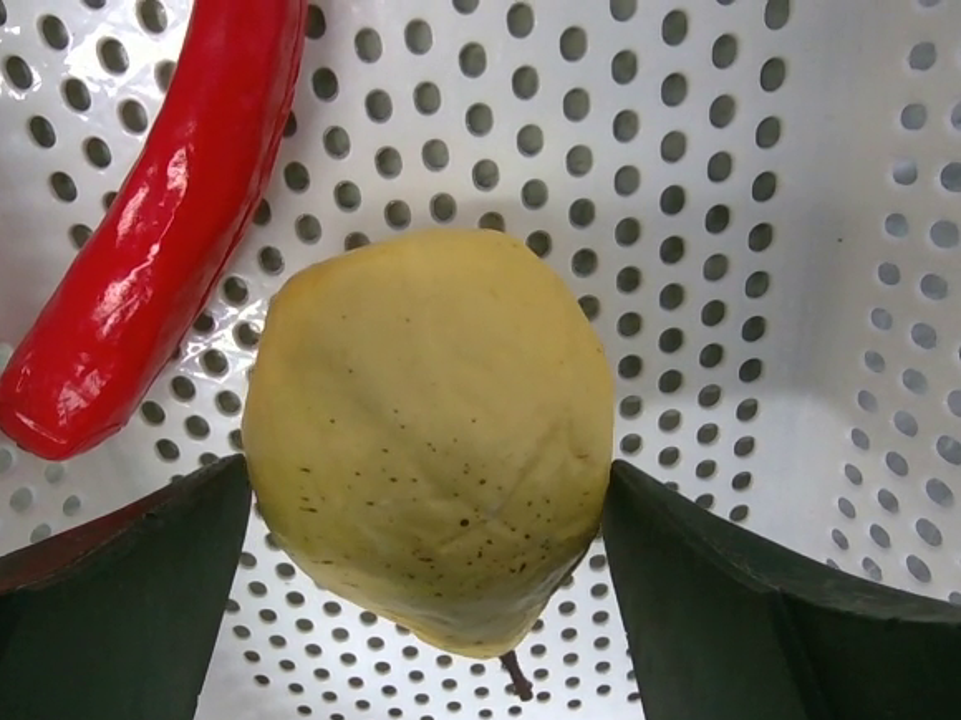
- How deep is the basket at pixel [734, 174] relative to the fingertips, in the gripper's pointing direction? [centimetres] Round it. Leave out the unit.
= 5
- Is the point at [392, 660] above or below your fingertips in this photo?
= Below
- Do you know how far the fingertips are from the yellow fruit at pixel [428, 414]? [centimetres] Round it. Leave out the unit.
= 4
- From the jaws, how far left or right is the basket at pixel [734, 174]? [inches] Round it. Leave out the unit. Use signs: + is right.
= +3
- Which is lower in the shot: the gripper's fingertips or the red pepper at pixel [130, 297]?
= The gripper's fingertips
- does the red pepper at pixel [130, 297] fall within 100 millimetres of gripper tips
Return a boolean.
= True
